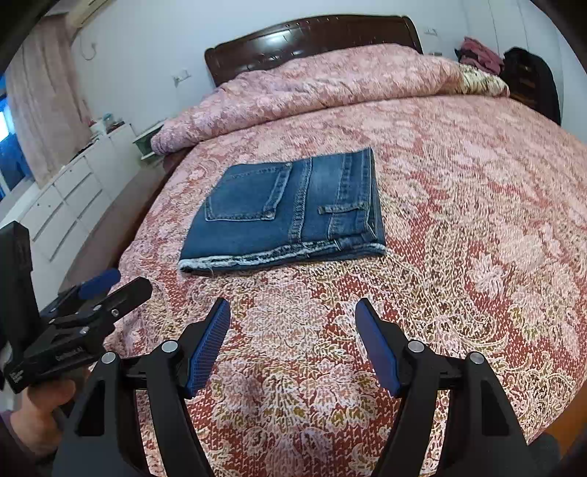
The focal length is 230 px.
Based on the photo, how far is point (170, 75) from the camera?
1335mm

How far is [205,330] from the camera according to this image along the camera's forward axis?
8.7 cm

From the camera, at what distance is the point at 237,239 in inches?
10.92

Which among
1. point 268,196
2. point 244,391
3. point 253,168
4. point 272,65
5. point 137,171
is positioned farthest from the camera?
point 137,171

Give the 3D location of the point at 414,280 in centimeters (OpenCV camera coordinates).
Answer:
(11.9, 3.5, 20.0)

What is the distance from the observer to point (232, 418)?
0.473 feet

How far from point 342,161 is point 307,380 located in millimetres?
296

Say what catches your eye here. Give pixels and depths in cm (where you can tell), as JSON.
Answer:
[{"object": "chair", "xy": [528, 80]}, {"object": "dark wooden headboard", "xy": [312, 37]}, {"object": "rolled pink quilt", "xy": [312, 84], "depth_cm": 70.4}]

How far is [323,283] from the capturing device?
228mm

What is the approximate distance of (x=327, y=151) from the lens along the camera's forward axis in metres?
0.45

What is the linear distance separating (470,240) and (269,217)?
25.2 centimetres

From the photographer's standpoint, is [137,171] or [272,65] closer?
[272,65]

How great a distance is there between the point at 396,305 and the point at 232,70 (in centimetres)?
194.6

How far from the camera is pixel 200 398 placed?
164mm

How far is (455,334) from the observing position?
149 millimetres

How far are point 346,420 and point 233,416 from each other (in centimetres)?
9.4

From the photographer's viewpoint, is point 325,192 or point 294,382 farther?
point 325,192

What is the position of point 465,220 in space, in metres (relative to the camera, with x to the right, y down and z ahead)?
(0.215, -0.031, 0.224)
